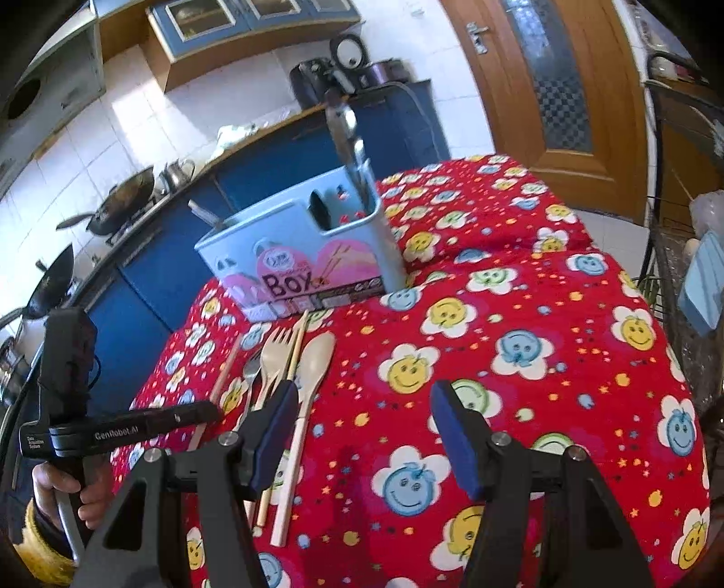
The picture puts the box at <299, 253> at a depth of 226 mm.
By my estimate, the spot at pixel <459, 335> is 177 mm from the camera.
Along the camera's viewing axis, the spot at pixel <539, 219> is 231 mm out.
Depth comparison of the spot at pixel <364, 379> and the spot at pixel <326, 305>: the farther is the spot at pixel <326, 305>.
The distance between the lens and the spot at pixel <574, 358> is 128 mm.
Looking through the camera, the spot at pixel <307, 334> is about 242 mm away.
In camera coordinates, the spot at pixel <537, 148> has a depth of 991 mm.
